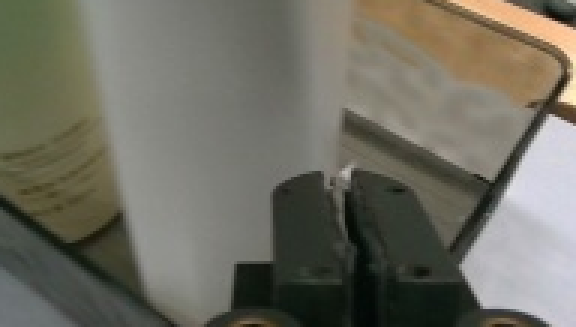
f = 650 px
Distance from the surface at column 508, row 265 to the surface at column 427, row 193 (cm)? Format: JSON
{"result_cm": 4.4}
How much greater is the camera distance to the surface at column 427, row 193 than to the surface at column 58, row 67 (cm)? Format: JSON
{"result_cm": 8.3}
the depth at the surface at column 424, row 112 (cm)? Format: JSON
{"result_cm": 27.6}
Is the surface at column 451, row 322 nearer the camera than the surface at column 85, row 208 is? Format: JSON
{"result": true}
What's the camera's distance to the surface at column 508, row 265 (cm)? Format: JSON
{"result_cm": 25.6}
i need the depth for the surface at column 568, row 211
In cm, please. Format: JSON
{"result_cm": 27.2}
